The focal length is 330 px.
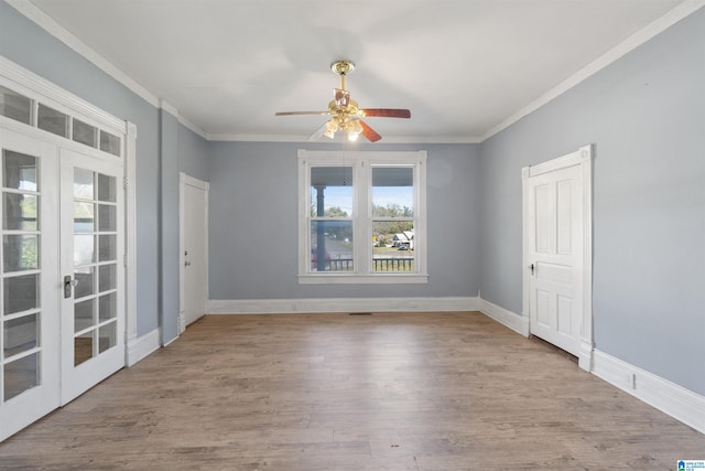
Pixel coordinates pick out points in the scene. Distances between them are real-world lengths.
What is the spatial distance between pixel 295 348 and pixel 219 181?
117 inches

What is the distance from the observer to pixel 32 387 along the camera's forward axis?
2.24 metres

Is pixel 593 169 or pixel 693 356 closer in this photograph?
pixel 693 356

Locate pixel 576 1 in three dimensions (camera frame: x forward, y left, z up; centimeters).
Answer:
(220, -151, 157)

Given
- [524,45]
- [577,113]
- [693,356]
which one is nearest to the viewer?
[693,356]

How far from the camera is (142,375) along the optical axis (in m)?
3.00

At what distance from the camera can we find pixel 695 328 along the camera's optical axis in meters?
2.17

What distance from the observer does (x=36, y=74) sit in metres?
2.24

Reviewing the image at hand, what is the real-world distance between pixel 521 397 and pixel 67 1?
432cm

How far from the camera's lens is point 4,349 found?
204 cm

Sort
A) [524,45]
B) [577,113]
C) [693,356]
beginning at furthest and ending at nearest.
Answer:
[577,113] → [524,45] → [693,356]

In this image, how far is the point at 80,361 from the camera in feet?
8.72

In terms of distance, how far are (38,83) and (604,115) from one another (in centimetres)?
444

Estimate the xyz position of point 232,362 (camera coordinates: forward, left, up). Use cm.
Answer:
(330, 121, -128)

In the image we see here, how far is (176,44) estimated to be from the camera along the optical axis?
8.77ft

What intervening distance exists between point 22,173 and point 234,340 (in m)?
2.57

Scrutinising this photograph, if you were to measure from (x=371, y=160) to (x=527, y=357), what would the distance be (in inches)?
137

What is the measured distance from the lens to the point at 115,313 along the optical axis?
3057mm

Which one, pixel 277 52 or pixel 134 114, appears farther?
pixel 134 114

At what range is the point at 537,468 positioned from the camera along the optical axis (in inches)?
71.1

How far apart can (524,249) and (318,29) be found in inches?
134

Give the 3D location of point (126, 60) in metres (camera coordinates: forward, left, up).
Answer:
(2.90, 2.02, 1.56)

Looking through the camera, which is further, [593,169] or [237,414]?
[593,169]
